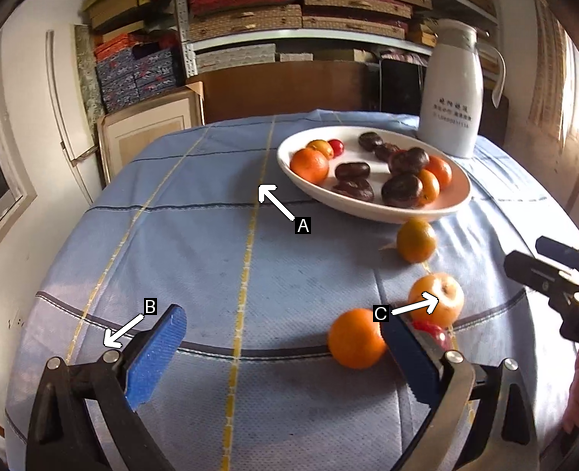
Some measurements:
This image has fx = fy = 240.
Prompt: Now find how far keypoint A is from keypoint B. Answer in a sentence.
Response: distance from keypoint B to keypoint A is roughly 24.3 cm

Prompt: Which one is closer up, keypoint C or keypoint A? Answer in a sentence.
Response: Between keypoint C and keypoint A, the one more in the foreground is keypoint C.

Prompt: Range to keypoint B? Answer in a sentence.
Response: Keypoint B lies at roughly 13.6 cm from the camera.

